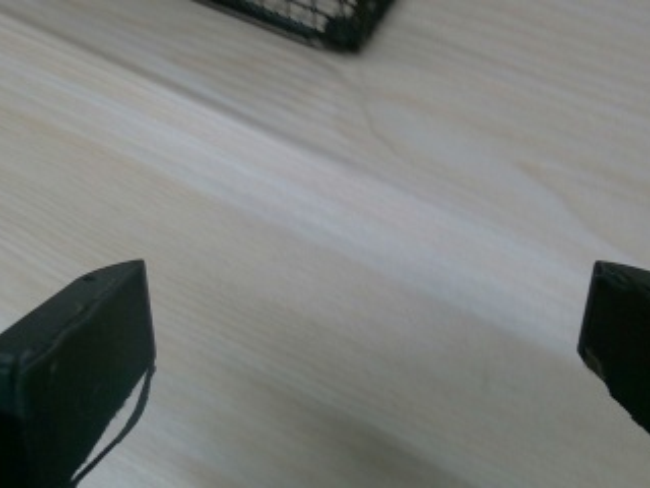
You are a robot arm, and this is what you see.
What's the depth of the surface at (409, 141) in this frame in centimetres? Digits only.
18.4

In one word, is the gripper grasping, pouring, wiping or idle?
Idle

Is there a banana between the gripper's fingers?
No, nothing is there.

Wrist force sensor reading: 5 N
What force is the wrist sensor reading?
The wrist sensor reads 5 N.

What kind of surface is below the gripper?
Pale wood-grain surface

